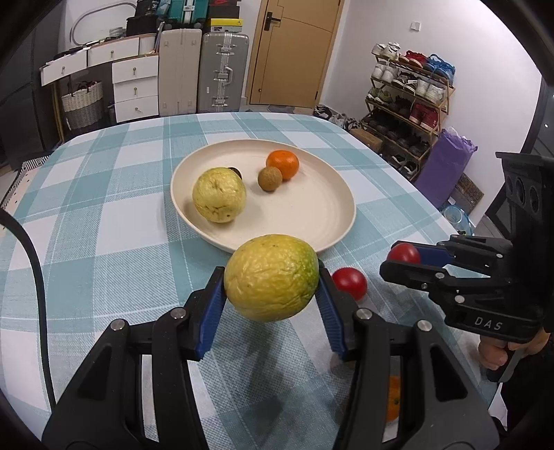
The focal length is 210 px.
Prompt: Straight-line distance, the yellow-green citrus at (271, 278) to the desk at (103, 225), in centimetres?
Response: Approx. 21.8 cm

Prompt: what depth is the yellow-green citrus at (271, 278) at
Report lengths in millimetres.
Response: Approx. 87 mm

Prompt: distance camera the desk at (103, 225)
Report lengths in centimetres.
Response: Approx. 18.9 cm

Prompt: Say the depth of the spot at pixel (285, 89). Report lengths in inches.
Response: Approx. 88.3 in

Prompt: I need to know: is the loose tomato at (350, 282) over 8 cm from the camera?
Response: Yes

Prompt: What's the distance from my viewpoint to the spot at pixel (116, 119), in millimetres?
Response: Approx. 1323 mm

